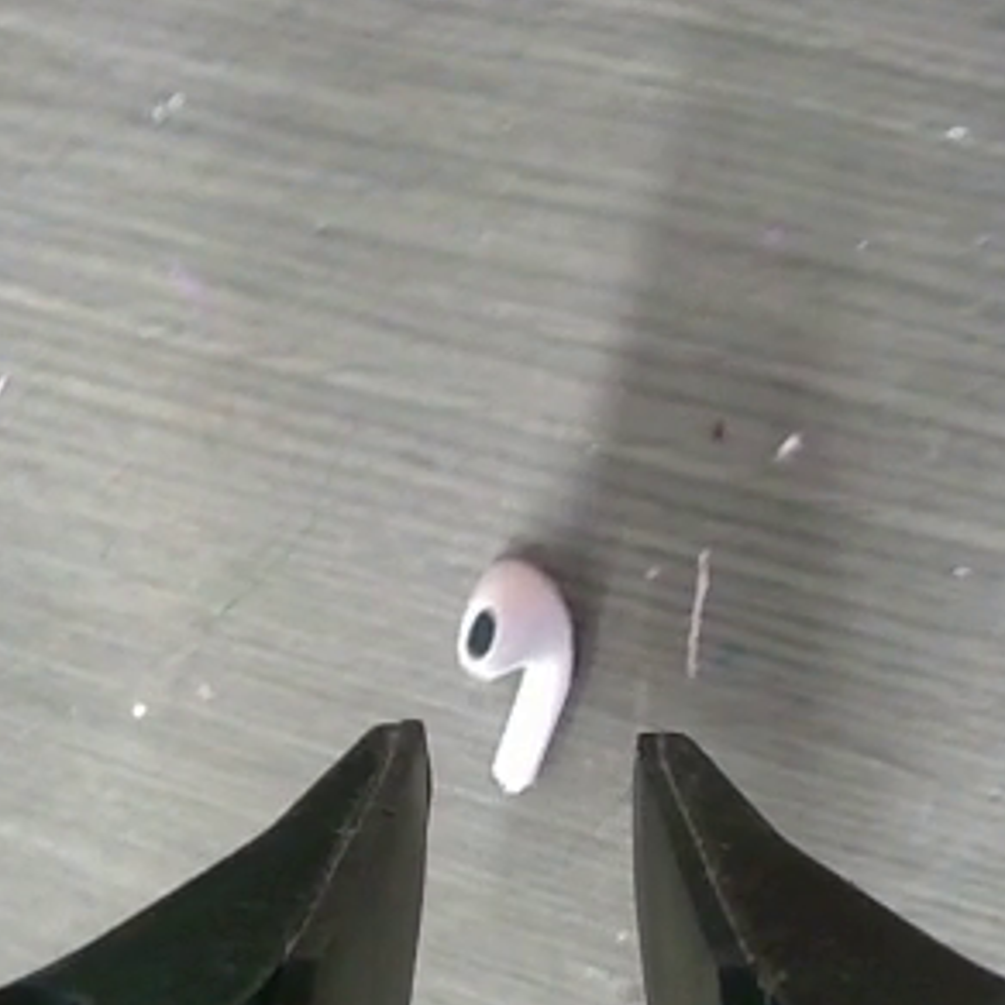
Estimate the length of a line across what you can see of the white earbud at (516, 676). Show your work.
True span ≈ 1.4 cm
Edges: (473, 676), (573, 676)
Span in the image = 573 − 473 = 100 px
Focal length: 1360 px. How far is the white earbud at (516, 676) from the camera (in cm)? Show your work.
Distance = focal length × true span ÷ span in the image = 1360 × 1.4 ÷ 100 = 19.0 cm
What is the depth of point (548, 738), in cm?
18.6
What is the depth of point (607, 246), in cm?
17.0
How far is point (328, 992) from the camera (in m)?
0.084
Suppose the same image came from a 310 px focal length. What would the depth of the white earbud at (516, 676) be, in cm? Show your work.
Distance = focal length × true span ÷ span in the image = 310 × 1.4 ÷ 100 = 4.3 cm
